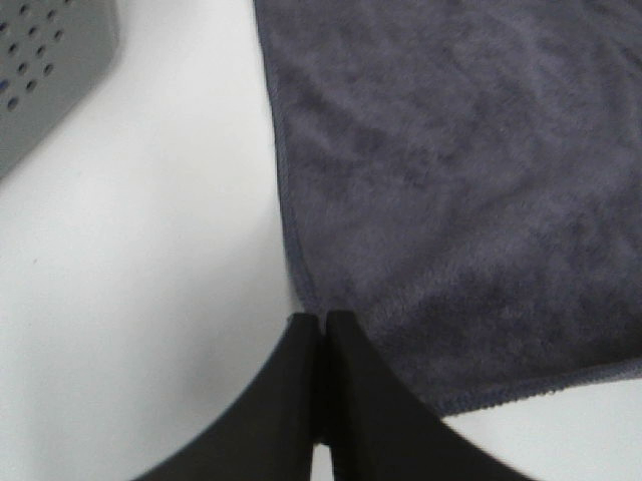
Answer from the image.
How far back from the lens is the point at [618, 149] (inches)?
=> 11.4 in
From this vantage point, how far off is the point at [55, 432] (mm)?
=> 179 mm
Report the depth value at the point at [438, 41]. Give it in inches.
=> 12.1 in
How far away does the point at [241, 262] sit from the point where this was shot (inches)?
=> 8.7 in
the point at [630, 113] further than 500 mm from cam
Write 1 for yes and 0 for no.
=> 0
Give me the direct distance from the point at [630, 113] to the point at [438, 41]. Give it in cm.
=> 12.5 cm
